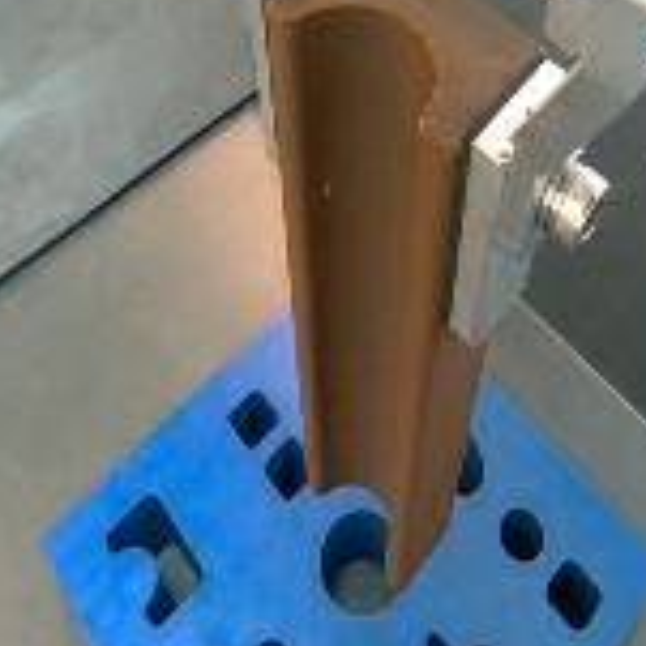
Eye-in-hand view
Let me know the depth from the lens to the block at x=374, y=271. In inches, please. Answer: 6.3 inches.
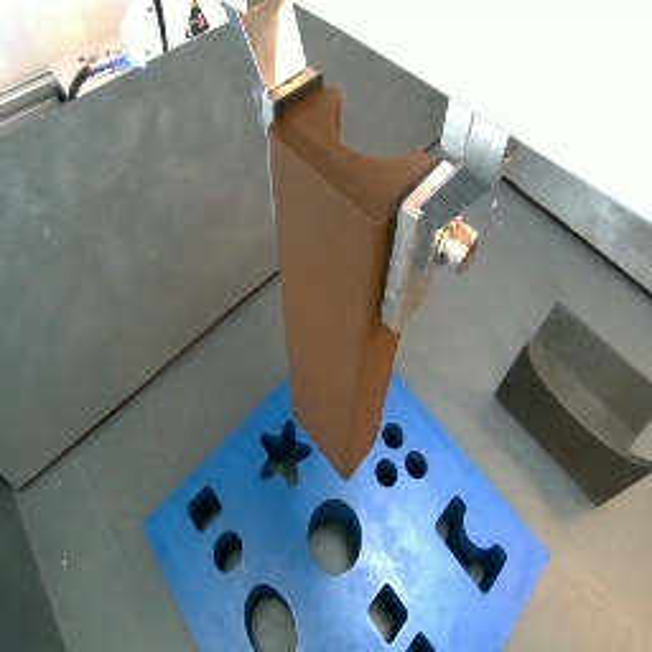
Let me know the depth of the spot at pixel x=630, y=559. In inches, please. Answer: 13.9 inches.
